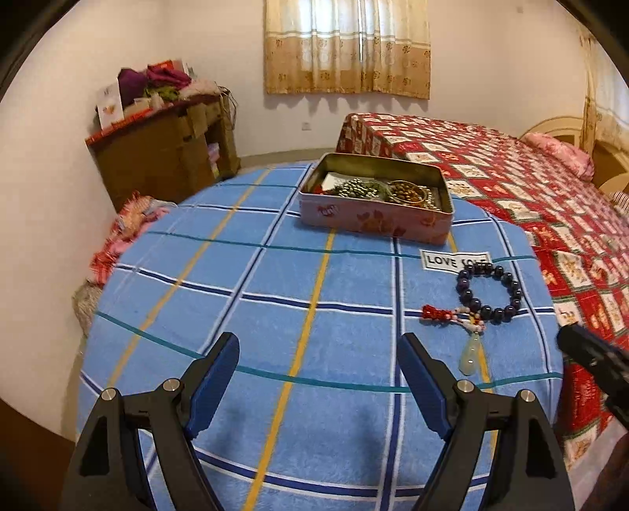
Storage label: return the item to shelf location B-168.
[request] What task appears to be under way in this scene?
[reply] Apparently sorting or storing jewellery
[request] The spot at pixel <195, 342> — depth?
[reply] around 7.5 inches
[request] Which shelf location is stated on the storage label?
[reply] Shelf location B-168
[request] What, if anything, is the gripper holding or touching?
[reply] Nothing; it appears to be empty
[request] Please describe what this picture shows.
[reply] A bedroom is seen from behind black gripper fingers, with a blue checked cloth holding an open box of jewellery and a black beaded bracelet, beside a bed with a red patterned cover.
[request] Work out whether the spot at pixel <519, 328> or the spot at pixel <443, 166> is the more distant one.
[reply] the spot at pixel <443, 166>
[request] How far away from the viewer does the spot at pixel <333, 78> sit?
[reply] around 61.4 inches
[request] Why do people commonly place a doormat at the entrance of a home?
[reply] It allows people to wipe dirt and moisture from their shoes before entering.
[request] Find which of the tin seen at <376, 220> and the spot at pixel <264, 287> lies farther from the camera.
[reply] the tin seen at <376, 220>
